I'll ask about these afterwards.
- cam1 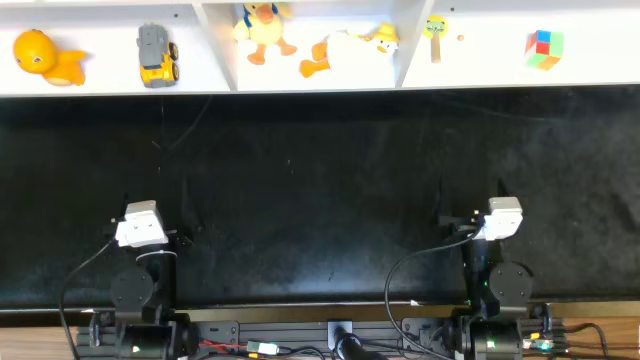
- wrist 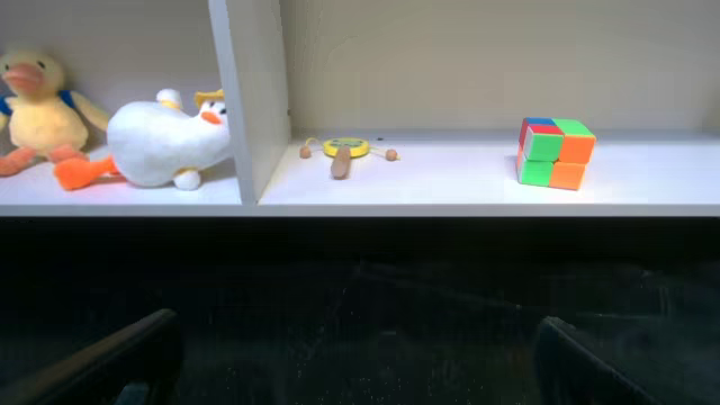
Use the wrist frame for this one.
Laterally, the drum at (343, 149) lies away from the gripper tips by 21 millimetres left.
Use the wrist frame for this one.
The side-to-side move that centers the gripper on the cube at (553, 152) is 165 millimetres right.
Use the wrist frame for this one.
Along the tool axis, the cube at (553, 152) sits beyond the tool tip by 232 millimetres.
